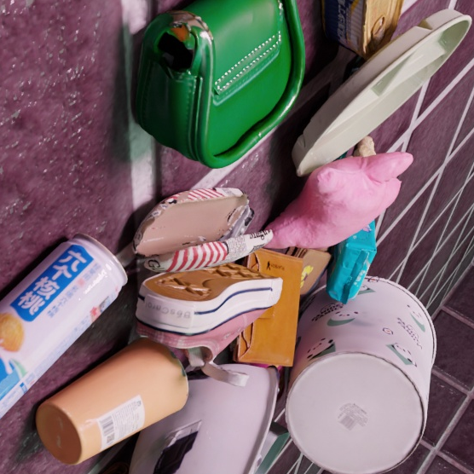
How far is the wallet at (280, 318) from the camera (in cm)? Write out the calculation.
Edge pixels: (278, 252), (262, 365)
Real size ≈ 13.1 cm
Size in pixels = √((278 − 262)² + (365 − 252)²) = 114 px
Focal length ≈ 780 px
Depth = focal length × real size ÷ size in pixels = 780 × 13.1 ÷ 114 = 89.6 cm
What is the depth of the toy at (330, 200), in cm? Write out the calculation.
Edge pixels: (266, 244), (413, 157)
Real size ≈ 19.4 cm
Size in pixels = √((413 − 266)² + (244 − 157)²) = 171 px
Depth = focal length × real size ÷ size in pixels = 780 × 19.4 ÷ 171 = 88.5 cm
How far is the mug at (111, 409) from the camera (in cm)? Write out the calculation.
Edge pixels: (39, 438), (180, 362)
Real size ≈ 14.1 cm
Size in pixels = √((180 − 39)² + (438 − 362)²) = 160 px
Depth = focal length × real size ÷ size in pixels = 780 × 14.1 ÷ 160 = 68.7 cm
